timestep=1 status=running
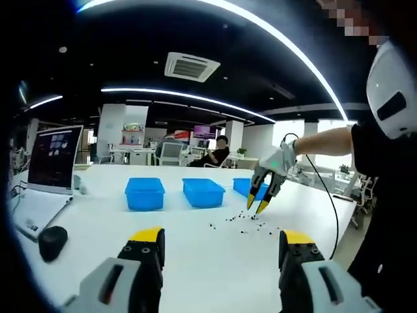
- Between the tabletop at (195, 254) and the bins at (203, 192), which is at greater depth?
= bins
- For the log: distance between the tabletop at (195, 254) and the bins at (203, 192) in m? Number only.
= 0.22
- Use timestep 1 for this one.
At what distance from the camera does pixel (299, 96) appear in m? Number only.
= 2.67
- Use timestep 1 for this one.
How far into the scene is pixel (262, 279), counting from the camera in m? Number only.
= 0.15
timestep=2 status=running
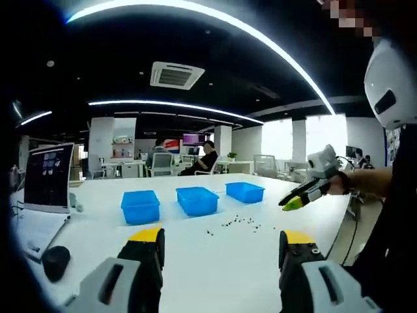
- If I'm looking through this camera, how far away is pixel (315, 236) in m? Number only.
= 0.25
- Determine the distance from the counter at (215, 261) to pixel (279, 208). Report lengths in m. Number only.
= 0.35
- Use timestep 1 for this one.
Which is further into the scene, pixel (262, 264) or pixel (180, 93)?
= pixel (180, 93)
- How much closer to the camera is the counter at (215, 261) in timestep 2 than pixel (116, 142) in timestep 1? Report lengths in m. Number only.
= 3.55
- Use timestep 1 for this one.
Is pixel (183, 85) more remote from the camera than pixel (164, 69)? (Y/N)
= Y.
